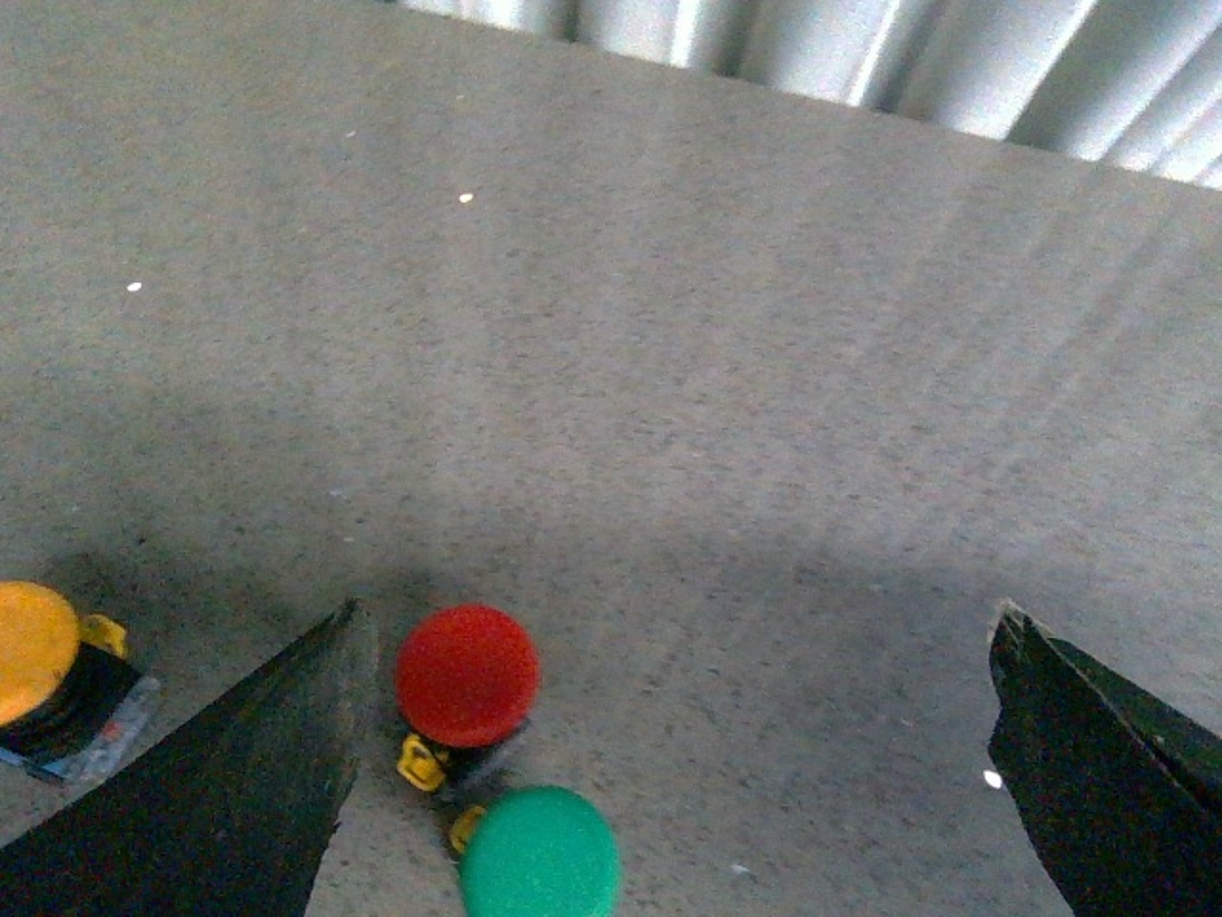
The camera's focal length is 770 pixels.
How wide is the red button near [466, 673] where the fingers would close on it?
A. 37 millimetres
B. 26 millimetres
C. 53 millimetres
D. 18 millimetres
A

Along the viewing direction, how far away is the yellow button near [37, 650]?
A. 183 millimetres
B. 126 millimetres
A

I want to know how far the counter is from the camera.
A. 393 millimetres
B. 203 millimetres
A

